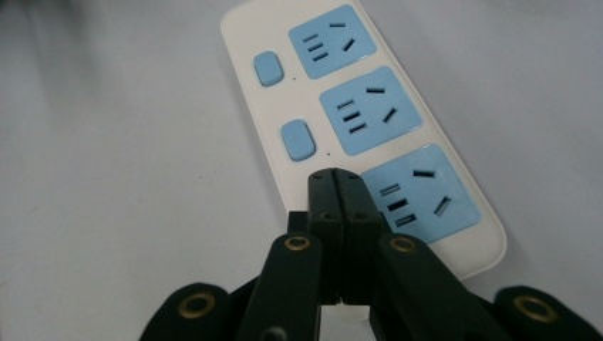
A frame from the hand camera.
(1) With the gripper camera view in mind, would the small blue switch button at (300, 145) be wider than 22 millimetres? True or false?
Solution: False
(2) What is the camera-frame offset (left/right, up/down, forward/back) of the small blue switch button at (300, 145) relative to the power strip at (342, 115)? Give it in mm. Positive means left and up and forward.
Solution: [18, -13, -2]
